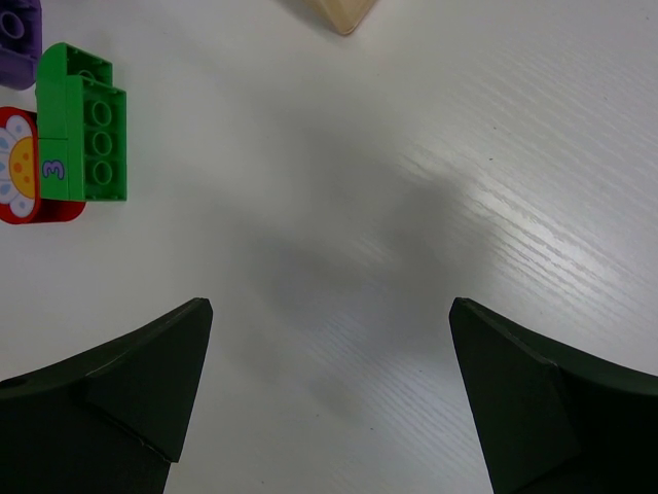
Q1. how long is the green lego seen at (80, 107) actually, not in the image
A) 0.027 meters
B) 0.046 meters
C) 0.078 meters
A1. C)

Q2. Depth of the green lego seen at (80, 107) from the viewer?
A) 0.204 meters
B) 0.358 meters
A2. A)

